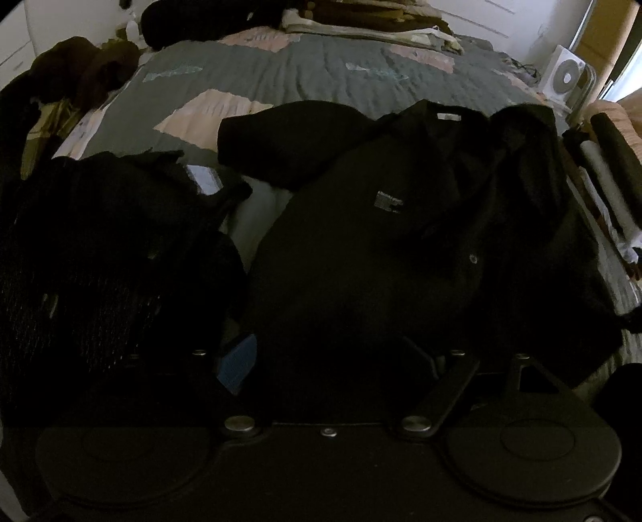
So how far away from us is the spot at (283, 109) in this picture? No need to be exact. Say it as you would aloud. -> Thirty-nine centimetres
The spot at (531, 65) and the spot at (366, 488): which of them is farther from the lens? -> The spot at (531, 65)
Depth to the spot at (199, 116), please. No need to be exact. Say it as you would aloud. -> Forty-six centimetres
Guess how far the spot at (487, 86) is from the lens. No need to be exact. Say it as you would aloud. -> Seventy-three centimetres
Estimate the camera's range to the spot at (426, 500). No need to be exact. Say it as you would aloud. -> Four centimetres
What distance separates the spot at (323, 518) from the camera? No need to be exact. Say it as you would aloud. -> Four centimetres
